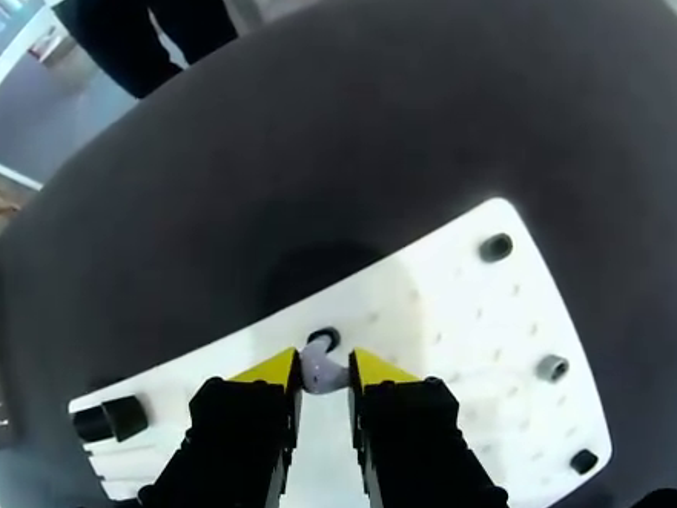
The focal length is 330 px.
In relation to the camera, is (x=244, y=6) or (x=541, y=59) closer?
(x=541, y=59)

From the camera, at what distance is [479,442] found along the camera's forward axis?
0.114 metres

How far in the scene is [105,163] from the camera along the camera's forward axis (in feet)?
0.605

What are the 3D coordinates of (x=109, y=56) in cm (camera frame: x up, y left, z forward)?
(40.6, 48.2, 45.8)

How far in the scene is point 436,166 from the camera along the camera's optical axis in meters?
0.143

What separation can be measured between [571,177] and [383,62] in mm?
120

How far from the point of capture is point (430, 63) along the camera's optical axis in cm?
15.3

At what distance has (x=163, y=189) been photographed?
6.63 inches

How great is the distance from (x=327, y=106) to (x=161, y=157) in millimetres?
106

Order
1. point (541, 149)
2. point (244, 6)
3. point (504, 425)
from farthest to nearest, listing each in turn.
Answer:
1. point (244, 6)
2. point (541, 149)
3. point (504, 425)

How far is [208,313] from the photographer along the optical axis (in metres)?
0.150

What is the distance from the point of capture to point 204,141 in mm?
169

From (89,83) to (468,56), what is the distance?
2042 millimetres

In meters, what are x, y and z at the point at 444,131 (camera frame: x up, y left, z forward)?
(0.060, -0.052, 0.145)

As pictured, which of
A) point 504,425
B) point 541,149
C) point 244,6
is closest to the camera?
point 504,425

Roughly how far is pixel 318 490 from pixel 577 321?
143 millimetres

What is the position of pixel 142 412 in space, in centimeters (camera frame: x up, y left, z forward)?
(-8.6, 10.4, 13.6)

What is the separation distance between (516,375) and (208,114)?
214 mm

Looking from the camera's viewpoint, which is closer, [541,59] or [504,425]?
[504,425]

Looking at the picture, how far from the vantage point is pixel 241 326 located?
0.146 meters

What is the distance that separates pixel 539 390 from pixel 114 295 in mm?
230

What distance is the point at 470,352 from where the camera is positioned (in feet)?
0.402
